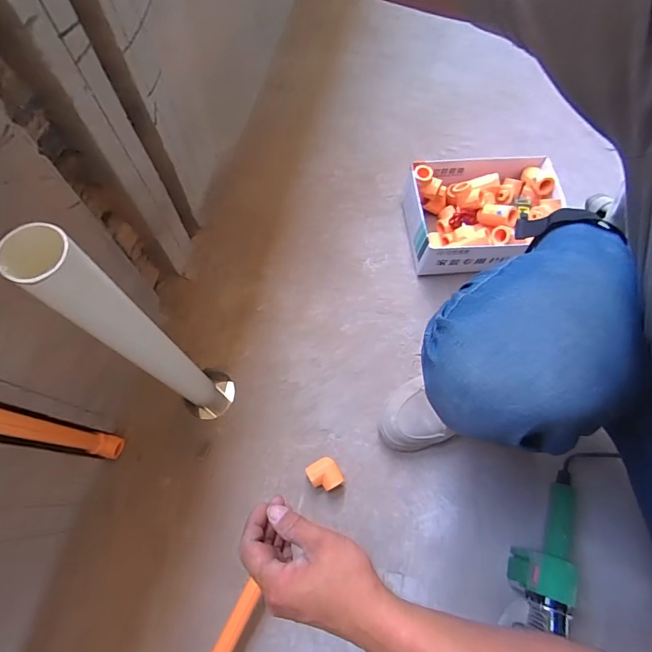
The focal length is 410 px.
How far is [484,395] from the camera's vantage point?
285 mm

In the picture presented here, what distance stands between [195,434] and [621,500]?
71.2cm

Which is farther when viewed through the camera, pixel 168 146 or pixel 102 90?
pixel 168 146

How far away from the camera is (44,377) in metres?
0.512

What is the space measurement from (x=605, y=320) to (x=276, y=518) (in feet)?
1.017

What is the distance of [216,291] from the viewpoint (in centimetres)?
79.9

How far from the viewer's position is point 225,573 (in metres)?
0.638

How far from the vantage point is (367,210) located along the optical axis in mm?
883

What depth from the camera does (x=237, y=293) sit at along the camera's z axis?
0.803 metres

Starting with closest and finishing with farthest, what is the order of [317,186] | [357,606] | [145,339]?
[357,606] < [145,339] < [317,186]

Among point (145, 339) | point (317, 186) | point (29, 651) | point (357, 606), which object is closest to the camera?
point (357, 606)

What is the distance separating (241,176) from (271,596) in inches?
29.85

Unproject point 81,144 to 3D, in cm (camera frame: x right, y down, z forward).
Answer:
(-30.3, -22.5, 51.9)

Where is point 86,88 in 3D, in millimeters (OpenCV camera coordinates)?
(-268, -266, 469)

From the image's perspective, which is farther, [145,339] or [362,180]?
[362,180]

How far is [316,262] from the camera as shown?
834 millimetres

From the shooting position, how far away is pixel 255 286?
81.3 cm

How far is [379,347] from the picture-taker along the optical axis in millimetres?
775

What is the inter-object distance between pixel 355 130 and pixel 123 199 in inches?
21.89

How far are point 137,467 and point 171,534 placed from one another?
12.2 centimetres

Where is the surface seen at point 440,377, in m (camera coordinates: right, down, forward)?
(0.087, 0.039, 0.312)

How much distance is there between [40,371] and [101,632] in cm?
42.0
